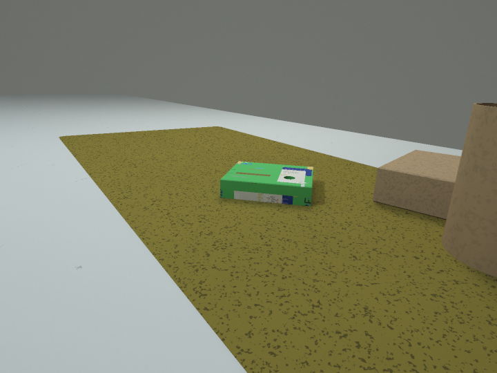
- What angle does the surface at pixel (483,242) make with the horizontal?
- 90 degrees
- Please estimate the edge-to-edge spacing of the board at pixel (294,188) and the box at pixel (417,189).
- 4 centimetres
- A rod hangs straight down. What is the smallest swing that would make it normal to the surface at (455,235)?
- 90 degrees
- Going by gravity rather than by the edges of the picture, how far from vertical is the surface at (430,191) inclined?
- 0 degrees
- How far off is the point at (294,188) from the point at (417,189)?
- 8 centimetres
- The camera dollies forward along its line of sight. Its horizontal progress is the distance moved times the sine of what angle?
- 72 degrees
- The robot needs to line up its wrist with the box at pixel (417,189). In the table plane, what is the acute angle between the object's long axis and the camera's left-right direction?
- 49 degrees
